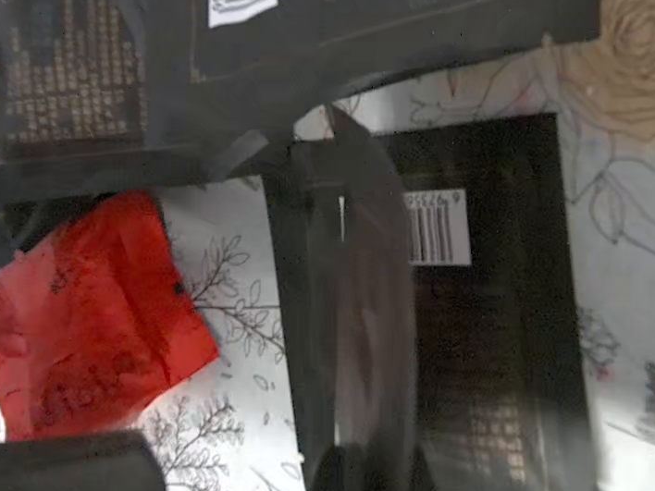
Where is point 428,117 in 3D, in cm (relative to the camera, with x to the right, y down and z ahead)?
(2.4, -2.9, 14.3)

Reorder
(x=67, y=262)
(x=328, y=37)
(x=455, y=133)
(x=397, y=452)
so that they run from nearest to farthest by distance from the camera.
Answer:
(x=397, y=452)
(x=328, y=37)
(x=455, y=133)
(x=67, y=262)

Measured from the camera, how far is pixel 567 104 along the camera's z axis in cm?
12.6

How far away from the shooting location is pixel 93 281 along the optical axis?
0.620ft

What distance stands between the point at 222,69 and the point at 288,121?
0.055 feet

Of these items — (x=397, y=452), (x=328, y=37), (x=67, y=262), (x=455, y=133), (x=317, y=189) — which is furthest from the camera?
(x=67, y=262)

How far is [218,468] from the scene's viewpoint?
20.6cm

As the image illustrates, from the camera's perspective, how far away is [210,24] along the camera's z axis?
0.126m

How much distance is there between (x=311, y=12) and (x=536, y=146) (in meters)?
0.055

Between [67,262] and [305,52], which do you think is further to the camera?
[67,262]

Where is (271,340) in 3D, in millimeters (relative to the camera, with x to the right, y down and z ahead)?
(-15, 23, 184)

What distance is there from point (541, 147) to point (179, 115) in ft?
0.250

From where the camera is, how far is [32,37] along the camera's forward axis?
16.4 cm

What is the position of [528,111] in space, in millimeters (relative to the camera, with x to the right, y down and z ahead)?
(44, -28, 131)

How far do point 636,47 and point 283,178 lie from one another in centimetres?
9.3

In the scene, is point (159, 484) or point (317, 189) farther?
point (317, 189)

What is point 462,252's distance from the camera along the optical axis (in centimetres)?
14.2

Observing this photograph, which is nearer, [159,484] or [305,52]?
[305,52]

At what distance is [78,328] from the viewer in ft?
0.623

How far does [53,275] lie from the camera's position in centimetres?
19.0

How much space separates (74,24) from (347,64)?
88mm

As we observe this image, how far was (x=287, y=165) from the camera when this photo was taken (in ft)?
0.543

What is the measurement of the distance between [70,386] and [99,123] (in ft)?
0.237
